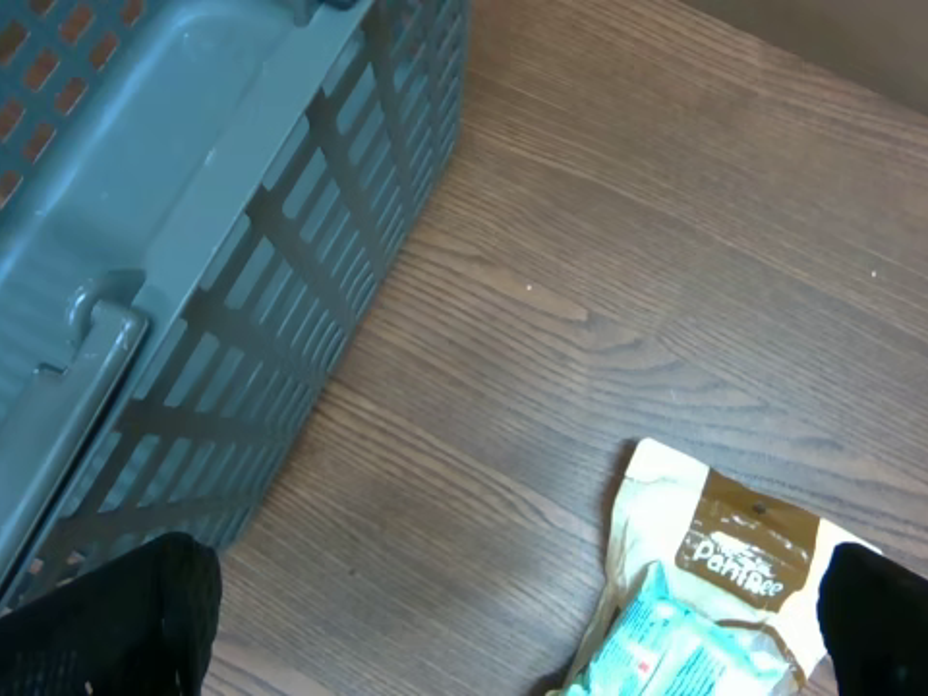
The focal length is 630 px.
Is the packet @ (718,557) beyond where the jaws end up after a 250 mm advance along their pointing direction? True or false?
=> False
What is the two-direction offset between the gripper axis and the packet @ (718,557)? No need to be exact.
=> Right by 5 in / down by 7 in
